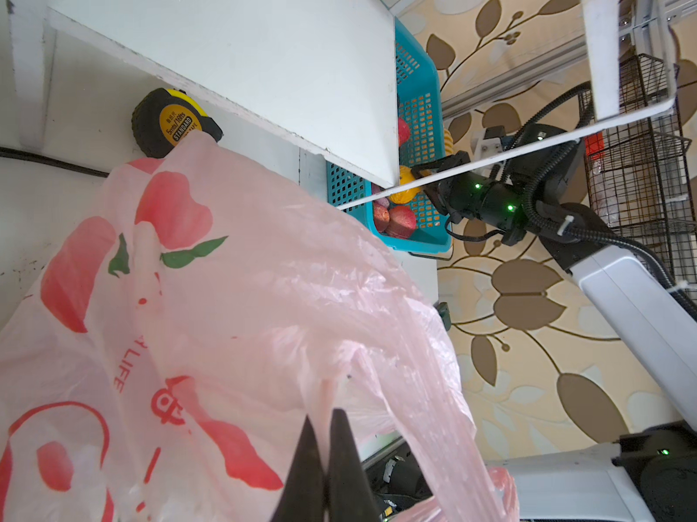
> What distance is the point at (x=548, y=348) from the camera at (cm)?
About 66.5 cm.
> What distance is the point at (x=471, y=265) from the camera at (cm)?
About 78.2 cm.
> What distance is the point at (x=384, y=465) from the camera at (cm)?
About 50.2 cm.
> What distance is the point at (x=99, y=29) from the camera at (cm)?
About 12.6 cm.
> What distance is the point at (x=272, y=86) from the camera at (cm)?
About 20.1 cm.
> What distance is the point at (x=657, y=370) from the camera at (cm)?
About 31.7 cm.
